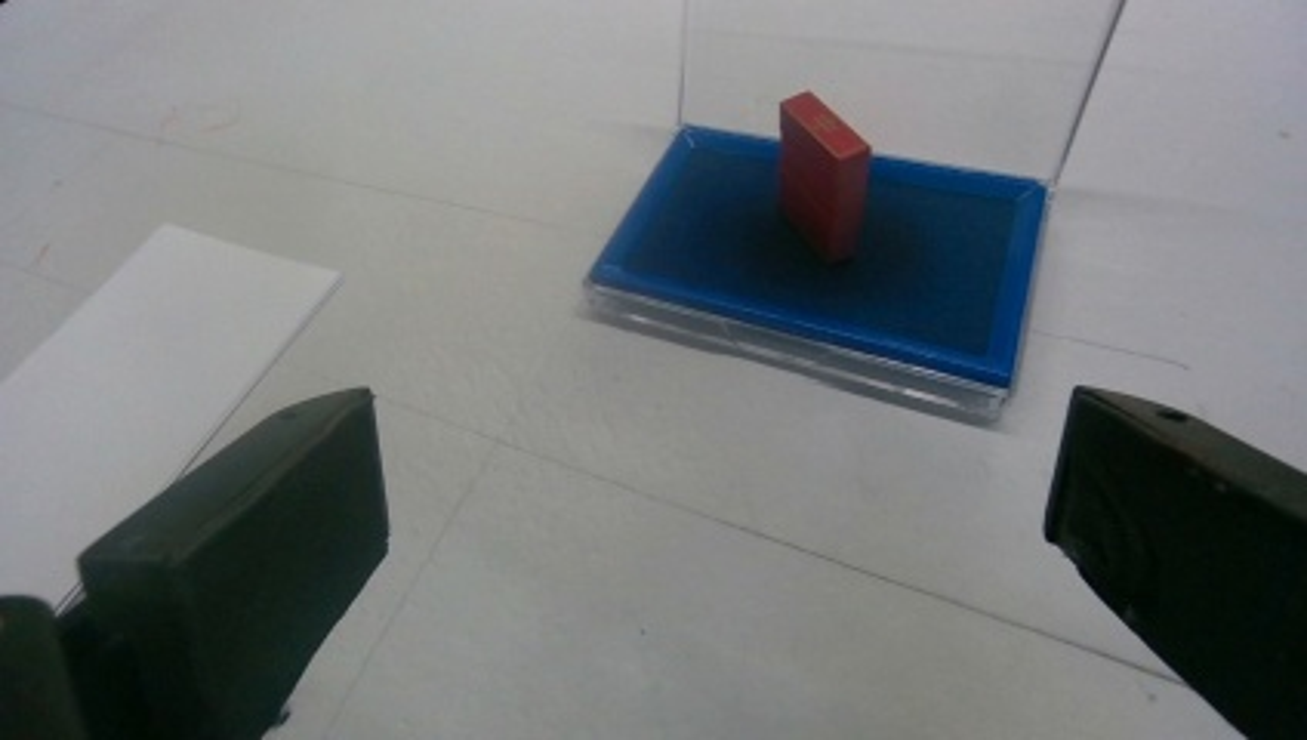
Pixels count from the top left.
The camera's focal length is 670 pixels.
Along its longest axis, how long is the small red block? 4.6 cm.
